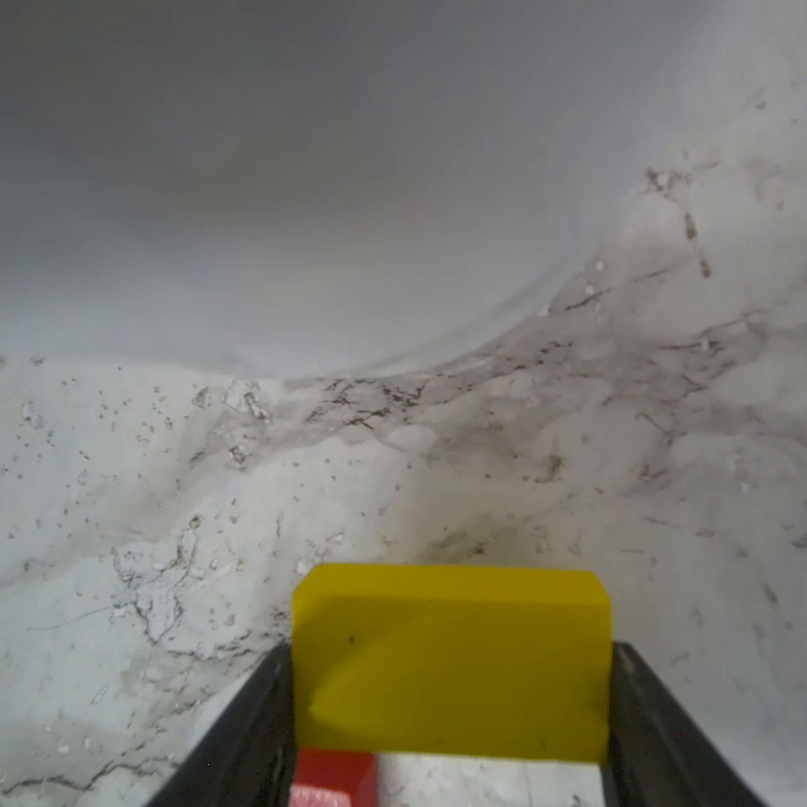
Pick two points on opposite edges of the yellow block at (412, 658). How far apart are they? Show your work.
True size ≈ 5.9 cm
Edges: (291, 654), (610, 667)
Size in the image = √((610 − 291)² + (667 − 654)²) = 319 px
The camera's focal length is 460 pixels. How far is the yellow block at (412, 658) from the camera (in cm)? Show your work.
Depth = focal length × true size / size in the image = 460 × 5.9 / 319 = 8.5 cm
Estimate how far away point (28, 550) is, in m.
0.158
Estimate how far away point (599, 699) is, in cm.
8.4
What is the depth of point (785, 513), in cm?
10.5
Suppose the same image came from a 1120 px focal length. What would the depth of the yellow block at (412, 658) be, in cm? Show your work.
Depth = focal length × true size / size in the image = 1120 × 5.9 / 319 = 20.7 cm
